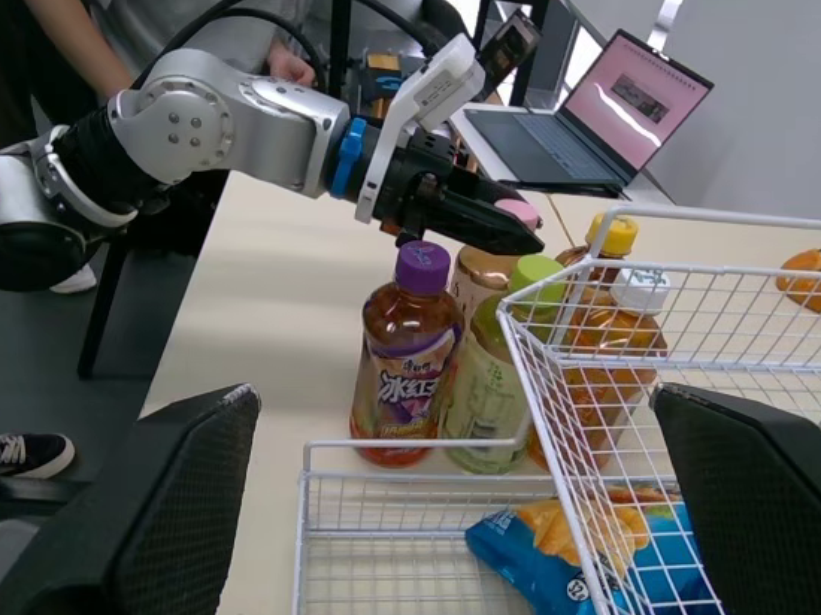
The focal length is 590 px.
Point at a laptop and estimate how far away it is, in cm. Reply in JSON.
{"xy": [638, 94], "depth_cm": 112.6}
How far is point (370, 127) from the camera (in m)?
0.35
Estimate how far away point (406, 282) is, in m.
0.33
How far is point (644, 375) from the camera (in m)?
0.35
